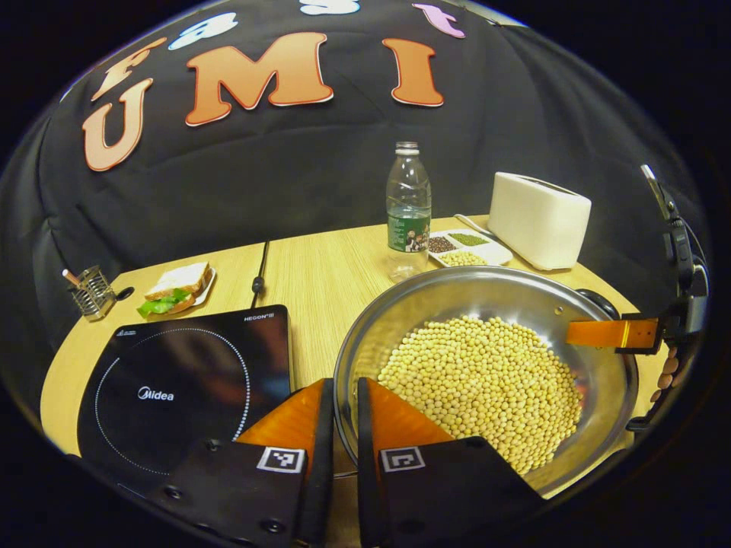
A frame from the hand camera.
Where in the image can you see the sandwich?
[176, 289]
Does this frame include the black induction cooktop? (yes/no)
Yes.
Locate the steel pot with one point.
[461, 285]
